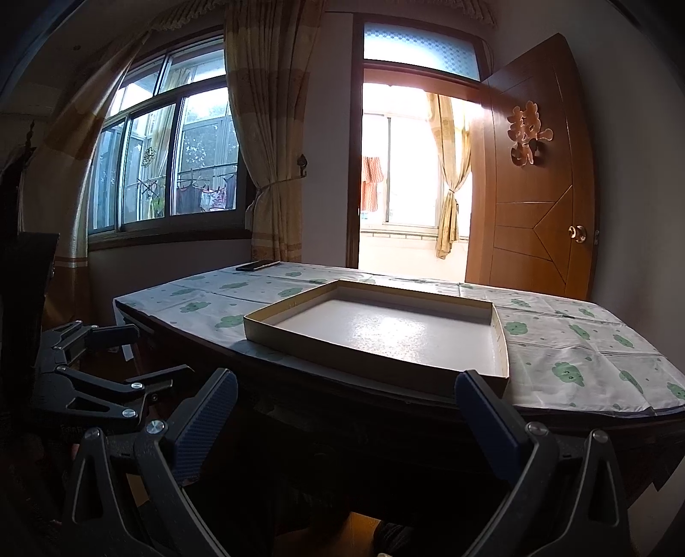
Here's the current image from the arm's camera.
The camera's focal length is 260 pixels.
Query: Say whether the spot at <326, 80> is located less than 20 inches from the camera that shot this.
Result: No
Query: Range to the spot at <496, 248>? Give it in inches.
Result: 45.8 inches
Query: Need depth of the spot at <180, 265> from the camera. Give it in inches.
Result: 50.6 inches
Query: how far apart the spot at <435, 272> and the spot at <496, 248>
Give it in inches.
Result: 52.6 inches
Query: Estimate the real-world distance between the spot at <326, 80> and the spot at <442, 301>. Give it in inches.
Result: 48.5 inches
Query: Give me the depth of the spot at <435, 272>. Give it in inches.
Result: 98.1 inches
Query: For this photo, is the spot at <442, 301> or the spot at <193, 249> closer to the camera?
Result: The spot at <442, 301>
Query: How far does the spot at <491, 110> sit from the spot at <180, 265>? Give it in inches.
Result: 74.9 inches
